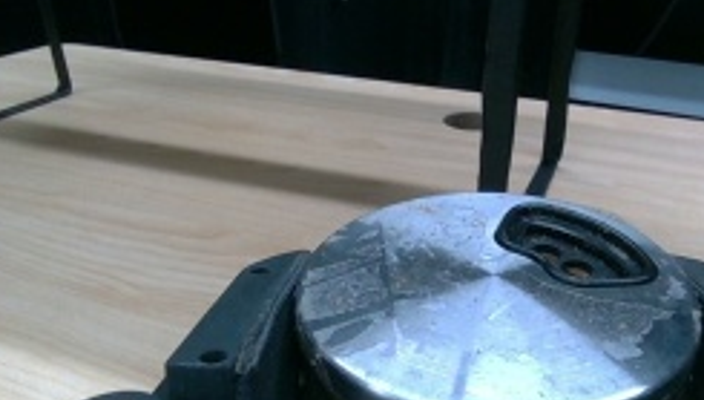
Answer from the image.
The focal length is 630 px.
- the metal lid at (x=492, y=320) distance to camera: 73 millimeters.
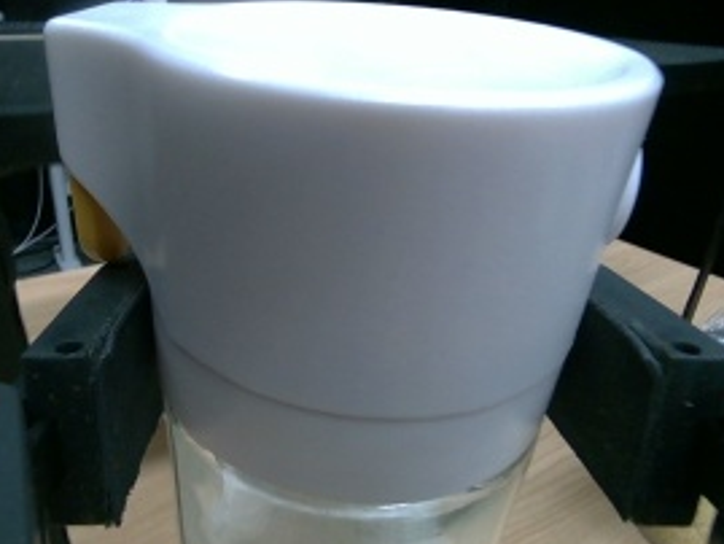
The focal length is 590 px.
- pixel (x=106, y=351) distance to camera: 66 millimeters.
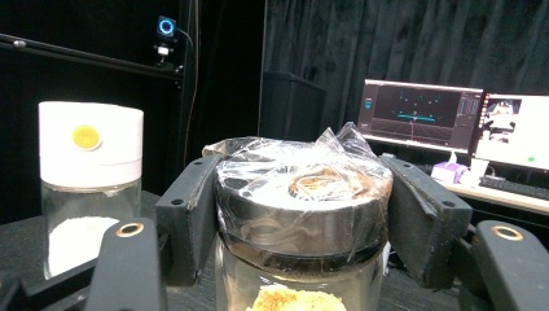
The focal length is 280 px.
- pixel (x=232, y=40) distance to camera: 1384 millimeters.
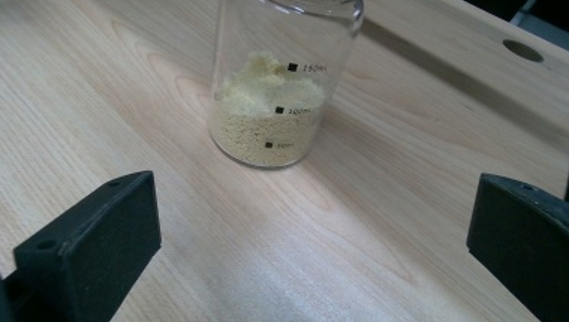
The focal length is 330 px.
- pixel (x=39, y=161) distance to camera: 143 millimeters.
